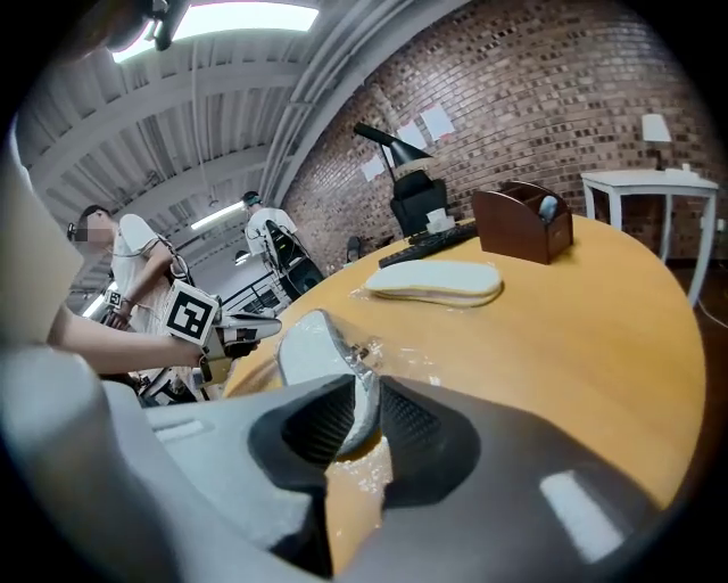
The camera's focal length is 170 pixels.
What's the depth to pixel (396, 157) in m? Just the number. 0.53
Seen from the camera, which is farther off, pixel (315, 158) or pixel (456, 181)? pixel (315, 158)
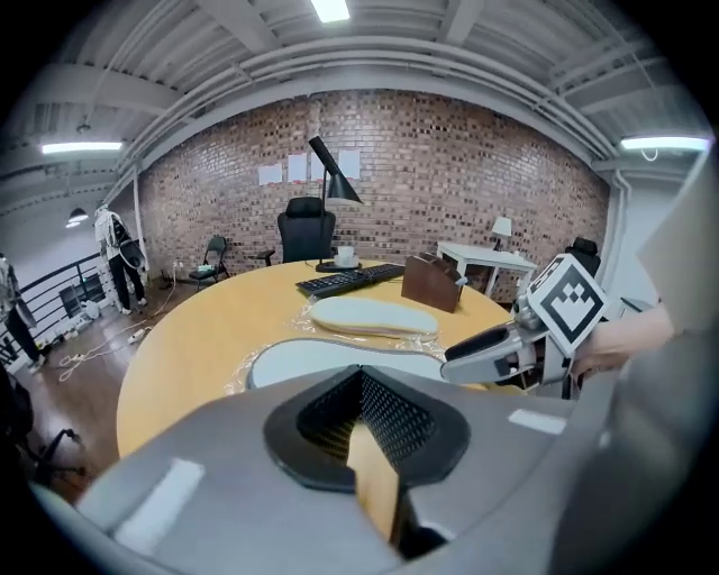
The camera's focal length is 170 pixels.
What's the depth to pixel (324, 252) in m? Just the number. 1.51
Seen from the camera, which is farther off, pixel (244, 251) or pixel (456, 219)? pixel (244, 251)
